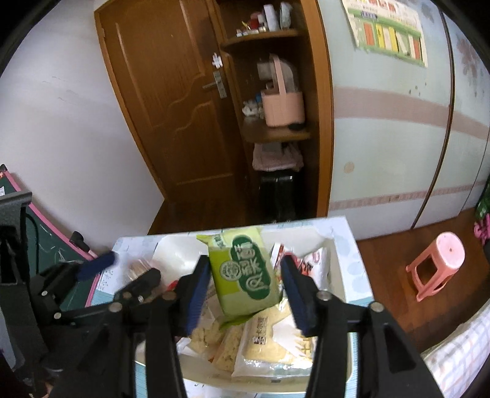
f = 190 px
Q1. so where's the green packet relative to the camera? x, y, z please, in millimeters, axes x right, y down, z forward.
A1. (0, 37, 109)

